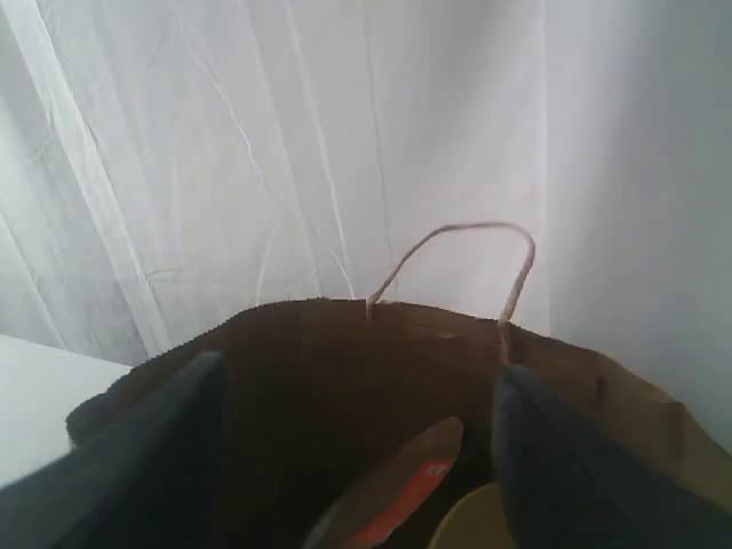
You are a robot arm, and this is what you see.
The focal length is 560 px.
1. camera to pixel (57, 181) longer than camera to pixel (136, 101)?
yes
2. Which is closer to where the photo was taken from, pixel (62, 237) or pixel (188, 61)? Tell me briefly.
In the comparison between pixel (62, 237) and pixel (188, 61), the closer to the camera is pixel (188, 61).
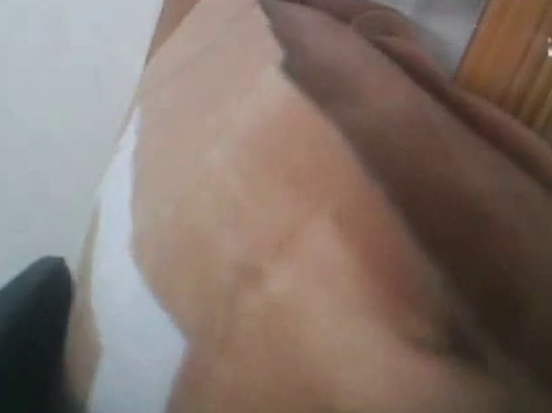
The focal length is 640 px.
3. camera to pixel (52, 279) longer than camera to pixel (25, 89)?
no
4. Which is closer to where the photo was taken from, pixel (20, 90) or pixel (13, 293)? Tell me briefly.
In the comparison between pixel (20, 90) and pixel (13, 293), the closer to the camera is pixel (13, 293).
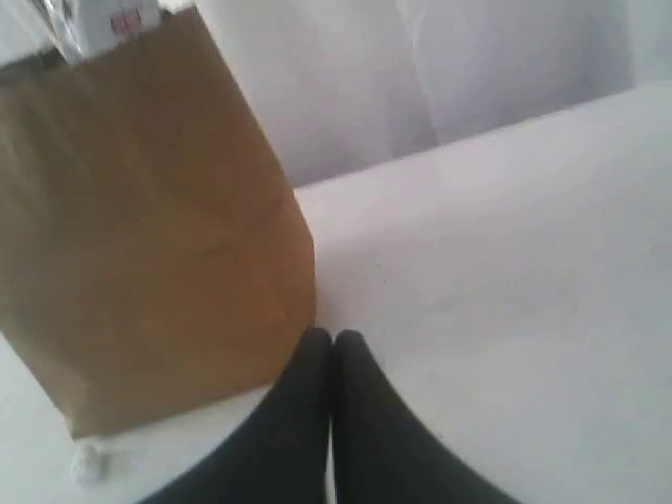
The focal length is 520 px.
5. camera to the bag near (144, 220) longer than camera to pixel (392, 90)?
no
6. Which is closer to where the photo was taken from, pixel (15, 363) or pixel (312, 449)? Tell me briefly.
In the comparison between pixel (15, 363) and pixel (312, 449), the closer to the camera is pixel (312, 449).
